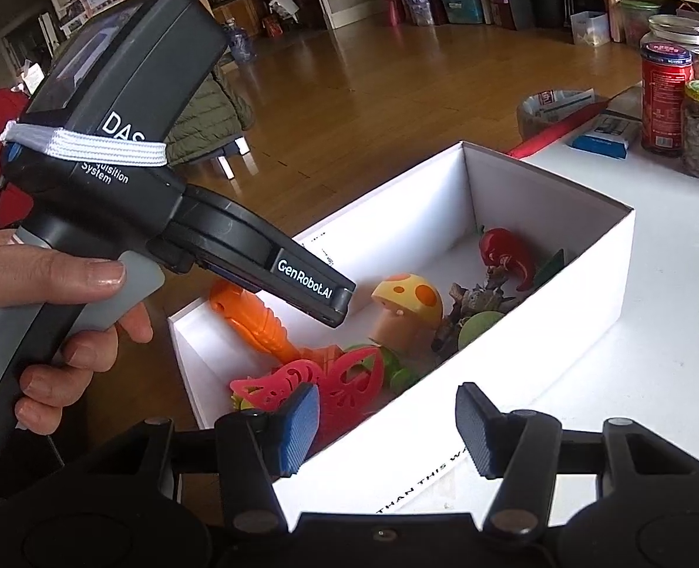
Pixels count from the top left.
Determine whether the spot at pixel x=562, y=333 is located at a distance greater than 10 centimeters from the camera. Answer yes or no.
yes
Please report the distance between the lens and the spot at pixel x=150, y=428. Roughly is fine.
8 centimeters
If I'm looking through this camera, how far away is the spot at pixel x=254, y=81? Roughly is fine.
309 centimeters
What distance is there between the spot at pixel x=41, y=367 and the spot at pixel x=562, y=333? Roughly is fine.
30 centimeters
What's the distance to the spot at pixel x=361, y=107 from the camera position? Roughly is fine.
181 centimeters
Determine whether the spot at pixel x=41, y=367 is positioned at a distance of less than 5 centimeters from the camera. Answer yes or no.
no
